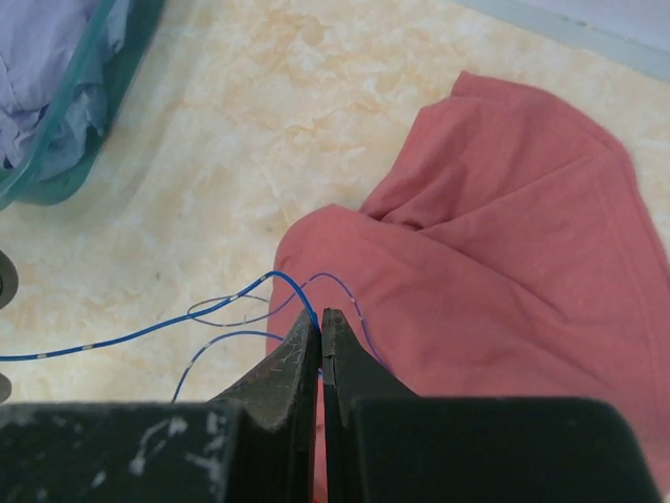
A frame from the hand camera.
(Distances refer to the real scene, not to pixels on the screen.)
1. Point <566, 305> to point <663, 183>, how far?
It's about 11 cm.
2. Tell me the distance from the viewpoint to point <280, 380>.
It's about 9 cm away.
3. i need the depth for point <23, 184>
Around 41 cm.
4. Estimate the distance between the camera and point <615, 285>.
32 cm or so.
